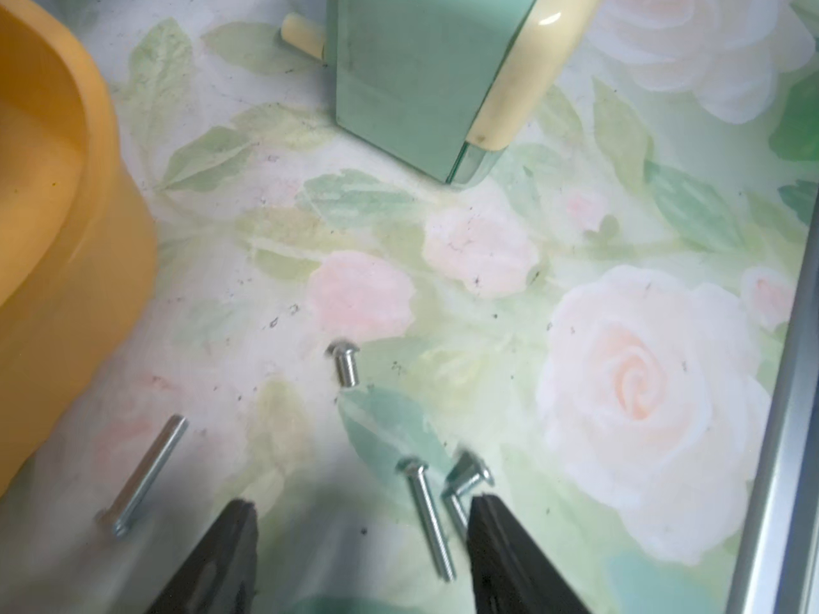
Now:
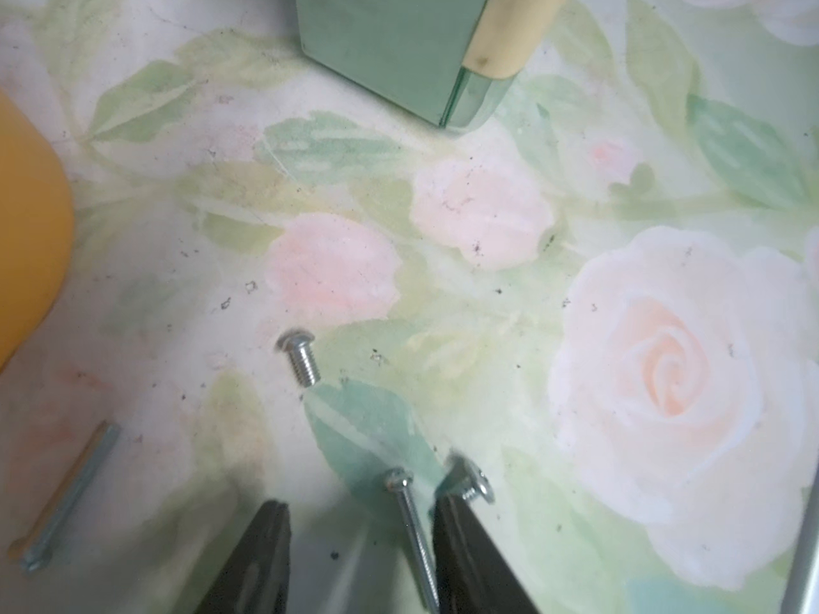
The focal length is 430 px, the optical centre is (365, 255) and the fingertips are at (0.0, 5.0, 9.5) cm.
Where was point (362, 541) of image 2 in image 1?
[387, 520]
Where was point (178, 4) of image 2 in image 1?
[235, 83]
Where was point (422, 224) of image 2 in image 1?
[432, 261]
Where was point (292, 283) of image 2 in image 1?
[327, 306]
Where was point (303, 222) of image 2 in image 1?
[336, 257]
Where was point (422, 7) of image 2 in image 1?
[436, 99]
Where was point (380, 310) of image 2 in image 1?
[398, 330]
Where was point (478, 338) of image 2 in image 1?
[479, 354]
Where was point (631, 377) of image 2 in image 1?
[604, 388]
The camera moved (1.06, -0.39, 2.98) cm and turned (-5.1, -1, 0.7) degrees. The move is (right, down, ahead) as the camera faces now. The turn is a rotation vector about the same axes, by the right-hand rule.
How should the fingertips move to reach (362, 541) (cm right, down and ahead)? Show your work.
Match in image 1: (387, 520)
Lens distortion: small
Corrected for the turn = (387, 520) rotated by (5.1, 1, -0.7) degrees = (396, 470)
Parallax in y = 470 - 541 = -71 px
Pixels from centre = 470 - 255 = 215 px
Depth = (focal length * move down - pixels from centre * move ahead) / parallax = (430 * (-0.39) - 215 * 2.98) / (-71) = (-167.7 - 640.7) / (-71) = -808.4 / (-71) = 11.4 cm
Right of the camera: about 0.0 cm
Down from the camera: about 7.1 cm
From the fingertips = (right, down, depth) - fingertips = (0.0, 7.1, 11.4) - (0.0, 5.0, 9.5) = (0.0, 2.1, 1.9) cm
Between the fingers? no
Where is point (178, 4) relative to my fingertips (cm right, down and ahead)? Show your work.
Match in image 1: (235, 83)
Lens distortion: small
Corrected for the turn = (235, 83) rotated by (5.1, 1, -0.7) degrees = (236, 40)
Parallax in x = 236 - 178 = 58 px
Pixels from centre = 236 - 365 = -129 px
Depth = (focal length * move right - pixels from centre * move ahead) / parallax = (430 * 1.06 - (-129) * 2.98) / 58 = (455.8 - (-384.42)) / 58 = 840.22 / 58 = 14.5 cm
Right of the camera: about -6.3 cm
Down from the camera: about -7.9 cm
From the fingertips = (right, down, depth) - fingertips = (-6.3, -7.9, 14.5) - (0.0, 5.0, 9.5) = (-6.3, -12.9, 5.0) cm
Between the fingers? no
